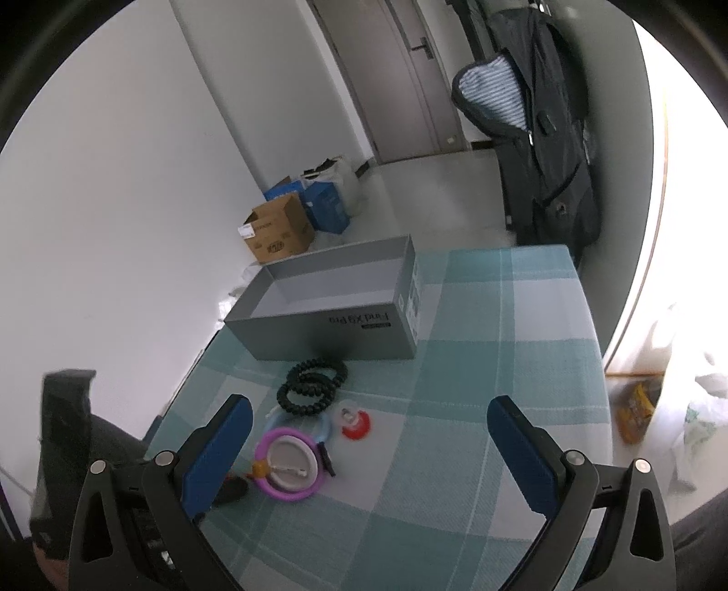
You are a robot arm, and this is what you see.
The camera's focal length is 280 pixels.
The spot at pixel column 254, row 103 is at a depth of 1.14 m.
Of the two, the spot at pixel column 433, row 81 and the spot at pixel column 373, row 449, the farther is the spot at pixel column 433, row 81.
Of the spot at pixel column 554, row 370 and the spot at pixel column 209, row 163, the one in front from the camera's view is the spot at pixel column 554, row 370.
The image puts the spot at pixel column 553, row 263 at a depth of 0.24 m.
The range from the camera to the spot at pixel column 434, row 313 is 0.26 m.
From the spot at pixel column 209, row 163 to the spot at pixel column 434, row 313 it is 1.25 m.
